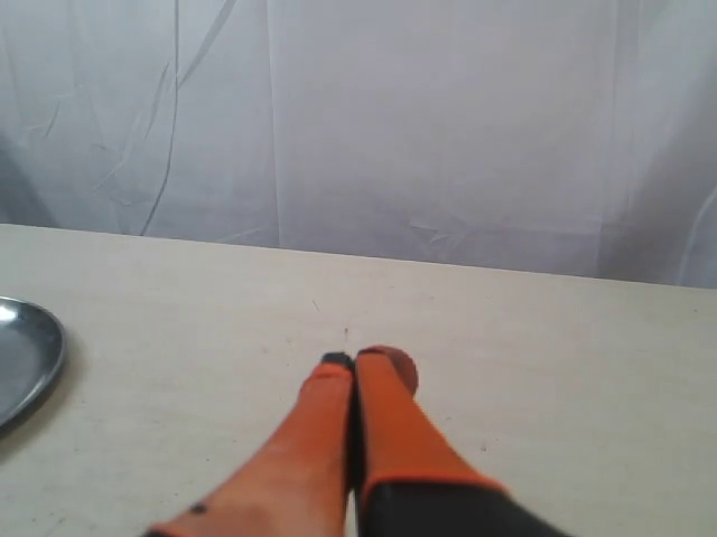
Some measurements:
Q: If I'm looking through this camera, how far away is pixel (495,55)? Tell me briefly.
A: The depth of pixel (495,55) is 0.708 m.
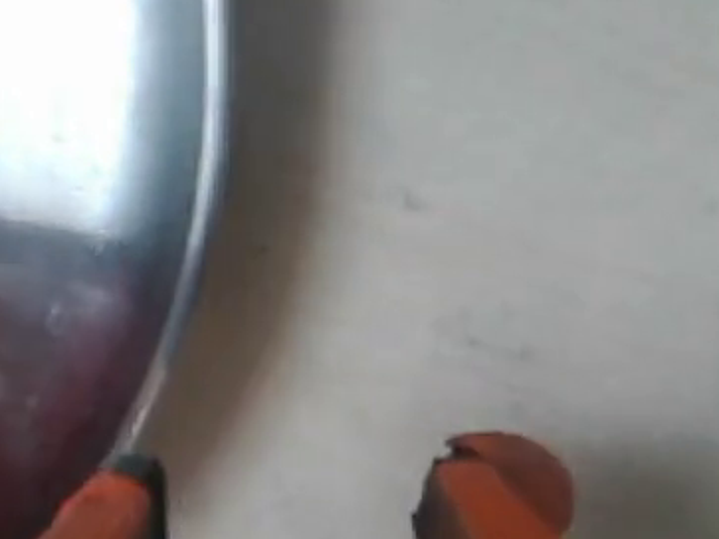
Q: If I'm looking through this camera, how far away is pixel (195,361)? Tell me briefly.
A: The depth of pixel (195,361) is 0.171 m.
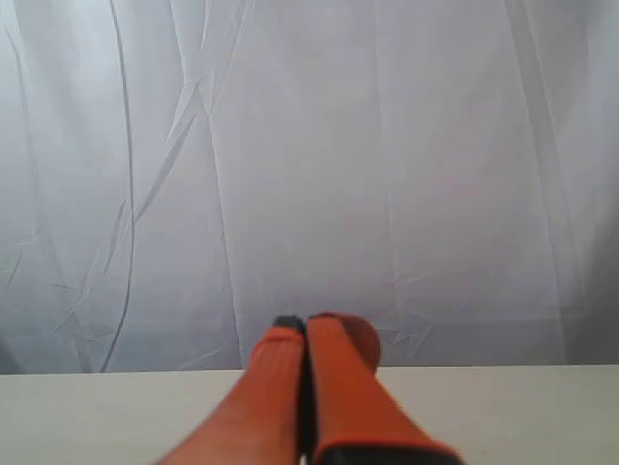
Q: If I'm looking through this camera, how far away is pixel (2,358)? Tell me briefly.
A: The depth of pixel (2,358) is 0.979 m.
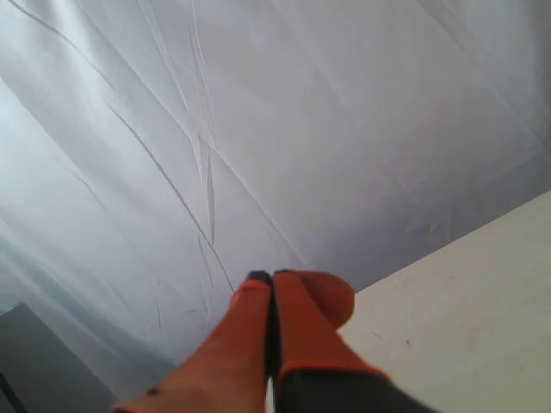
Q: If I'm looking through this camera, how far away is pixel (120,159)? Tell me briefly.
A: The depth of pixel (120,159) is 0.875 m.
